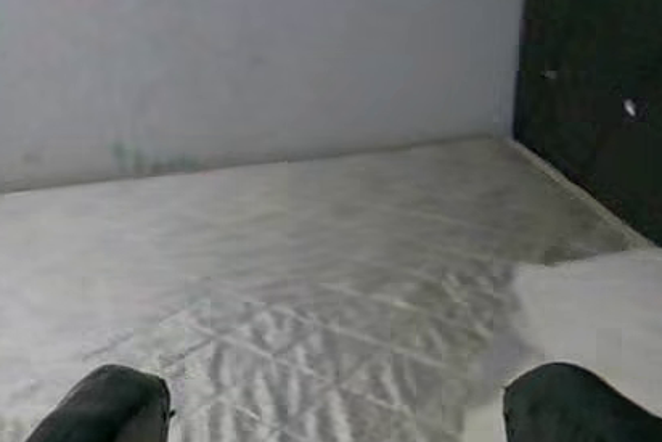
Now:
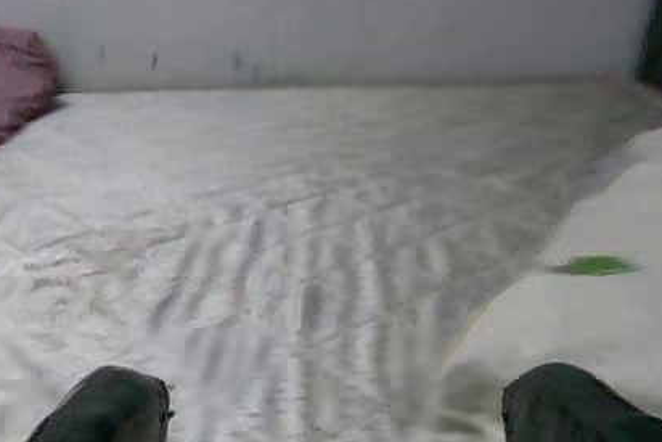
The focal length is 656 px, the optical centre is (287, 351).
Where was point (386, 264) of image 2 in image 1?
[289, 441]
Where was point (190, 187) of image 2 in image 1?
[78, 341]
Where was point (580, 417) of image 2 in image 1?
on the gripper
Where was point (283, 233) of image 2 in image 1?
[180, 404]
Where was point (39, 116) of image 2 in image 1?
out of view
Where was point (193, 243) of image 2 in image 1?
hidden
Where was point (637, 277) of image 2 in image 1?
out of view
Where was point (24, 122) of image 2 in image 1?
out of view
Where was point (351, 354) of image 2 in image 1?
out of view
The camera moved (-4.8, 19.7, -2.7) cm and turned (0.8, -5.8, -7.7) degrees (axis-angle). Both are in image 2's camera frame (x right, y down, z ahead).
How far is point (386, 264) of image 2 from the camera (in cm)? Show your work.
Match in image 1: (289, 441)
Lens distortion: small
Without the rotation = (289, 441) rotated by (-0.8, 5.8, 7.7) degrees = (343, 455)
Shift in y = 455 − 264 = 191 px
Pixels from centre = 455 − 351 = 104 px
Depth = (focal length × move down − pixels from centre × move ahead) / shift = (656 × 19.7 − 104 × (-2.7)) / 191 = (12923.2 − (-280.8)) / 191 = 13204 / 191 = 69.1 cm
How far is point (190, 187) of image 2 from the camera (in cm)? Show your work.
Match in image 1: (78, 341)
Lens distortion: small
Without the rotation = (78, 341) rotated by (-0.8, 5.8, 7.7) degrees = (151, 327)
Shift in y = 327 − 187 = 140 px
Pixels from centre = 327 − 351 = -24 px
Depth = (focal length × move down − pixels from centre × move ahead) / shift = (656 × 19.7 − (-24) × (-2.7)) / 140 = (12923.2 − 64.8) / 140 = 12858.4 / 140 = 91.8 cm
